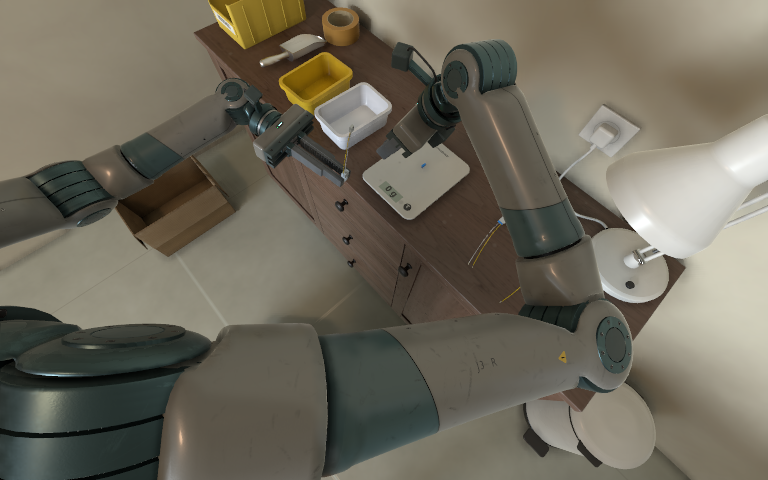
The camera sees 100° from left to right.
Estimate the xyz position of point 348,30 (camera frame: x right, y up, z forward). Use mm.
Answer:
(-104, 613, 948)

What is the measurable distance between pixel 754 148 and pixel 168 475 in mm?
506

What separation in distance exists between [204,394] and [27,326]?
126 millimetres

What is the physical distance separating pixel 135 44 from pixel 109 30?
0.283ft

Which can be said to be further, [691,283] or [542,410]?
[542,410]

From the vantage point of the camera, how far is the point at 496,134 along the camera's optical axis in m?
0.367

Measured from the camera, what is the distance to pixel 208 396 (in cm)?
18.0

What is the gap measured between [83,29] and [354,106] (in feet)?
3.446

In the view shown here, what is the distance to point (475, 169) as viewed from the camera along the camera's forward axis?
80.9 cm

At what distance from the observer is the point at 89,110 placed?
50.75 inches

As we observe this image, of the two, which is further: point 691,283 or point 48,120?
point 48,120

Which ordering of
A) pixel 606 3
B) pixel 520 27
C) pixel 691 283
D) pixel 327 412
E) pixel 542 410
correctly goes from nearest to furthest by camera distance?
1. pixel 327 412
2. pixel 606 3
3. pixel 520 27
4. pixel 691 283
5. pixel 542 410

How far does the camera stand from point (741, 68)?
1.542 feet

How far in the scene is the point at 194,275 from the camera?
149.7 cm

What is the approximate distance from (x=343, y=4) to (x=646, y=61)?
0.880 m

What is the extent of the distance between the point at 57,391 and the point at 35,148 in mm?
1679

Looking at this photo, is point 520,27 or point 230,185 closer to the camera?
point 520,27

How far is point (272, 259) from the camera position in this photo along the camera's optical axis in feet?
5.057

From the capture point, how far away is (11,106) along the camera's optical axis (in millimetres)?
1125

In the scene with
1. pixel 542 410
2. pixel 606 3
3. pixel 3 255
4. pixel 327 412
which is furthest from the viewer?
pixel 3 255

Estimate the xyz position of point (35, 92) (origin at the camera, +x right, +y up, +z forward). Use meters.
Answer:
(-1.229, 0.520, 1.143)

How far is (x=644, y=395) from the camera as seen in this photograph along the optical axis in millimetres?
1121

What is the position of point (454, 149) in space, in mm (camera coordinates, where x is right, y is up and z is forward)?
(181, 233, 834)
